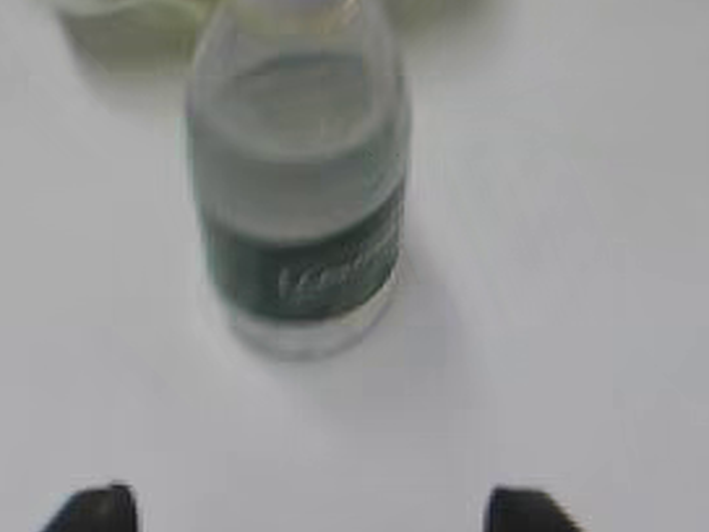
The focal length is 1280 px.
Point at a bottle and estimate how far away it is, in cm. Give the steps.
Location: (298, 113)
Opposite edges: (186, 114), (407, 98)
Apparent size = √((407 − 186)² + (114 − 98)²) = 222 px
Real size ≈ 5.6 cm
Distance = focal length × real size ÷ apparent size = 1280 × 5.6 ÷ 222 = 32.3 cm
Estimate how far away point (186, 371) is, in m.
0.406
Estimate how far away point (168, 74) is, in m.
0.465
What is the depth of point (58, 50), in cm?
47.2
